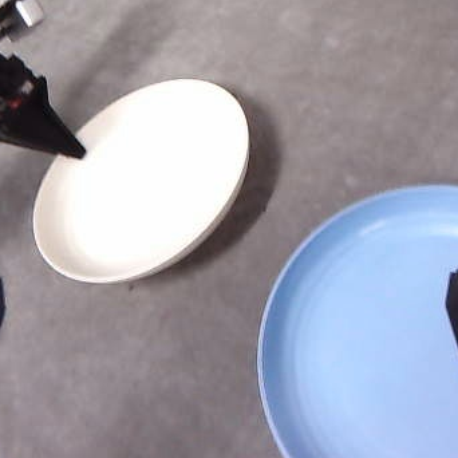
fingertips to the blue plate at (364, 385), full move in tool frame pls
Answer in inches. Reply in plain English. The fingertips will meet the blue plate at (364, 385) after a gripper-frame move of 3.2 inches to the right, 7.3 inches down and 6.8 inches forward.
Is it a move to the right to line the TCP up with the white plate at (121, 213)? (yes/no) No
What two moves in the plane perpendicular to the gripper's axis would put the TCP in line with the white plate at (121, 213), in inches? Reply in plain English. To center the white plate at (121, 213) on the tool axis, the gripper moves 3.4 inches to the left and 6.3 inches down.
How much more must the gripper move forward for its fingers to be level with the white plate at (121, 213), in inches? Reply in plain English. Ignoring sideways offset, the white plate at (121, 213) is ahead of the fingertips along the tool axis by 13.4 inches.
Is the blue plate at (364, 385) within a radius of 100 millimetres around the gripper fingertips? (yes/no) No
